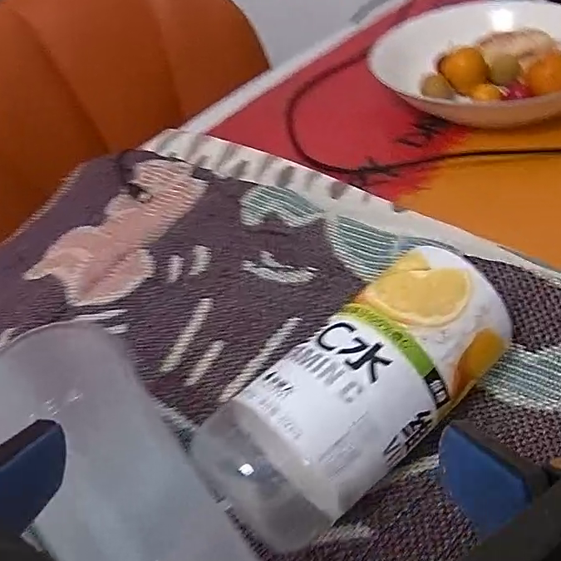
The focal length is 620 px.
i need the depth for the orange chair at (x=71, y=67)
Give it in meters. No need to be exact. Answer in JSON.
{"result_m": 0.72}
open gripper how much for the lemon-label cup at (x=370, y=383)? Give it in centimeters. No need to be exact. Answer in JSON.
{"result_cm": 6}
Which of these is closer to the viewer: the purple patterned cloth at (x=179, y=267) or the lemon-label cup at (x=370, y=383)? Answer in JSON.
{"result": "lemon-label cup"}
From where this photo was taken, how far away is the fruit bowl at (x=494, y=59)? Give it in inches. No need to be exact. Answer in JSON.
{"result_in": 17}
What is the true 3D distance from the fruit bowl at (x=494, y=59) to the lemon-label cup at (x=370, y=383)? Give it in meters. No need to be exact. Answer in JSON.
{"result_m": 0.33}
